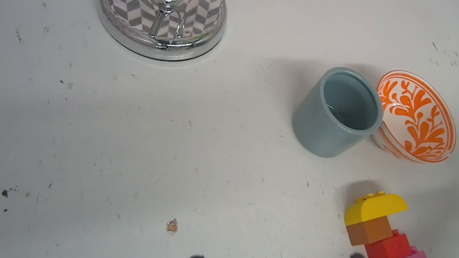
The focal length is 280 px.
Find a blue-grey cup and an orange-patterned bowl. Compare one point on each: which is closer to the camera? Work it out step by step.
Blue-grey cup: pixel (356, 114), depth ≈ 32.3 cm
Orange-patterned bowl: pixel (414, 133), depth ≈ 37.9 cm
Compare the depths: 32.3 < 37.9
Closer: blue-grey cup
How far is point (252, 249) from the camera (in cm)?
26.6
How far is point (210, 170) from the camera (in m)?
0.285
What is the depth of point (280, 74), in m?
0.370
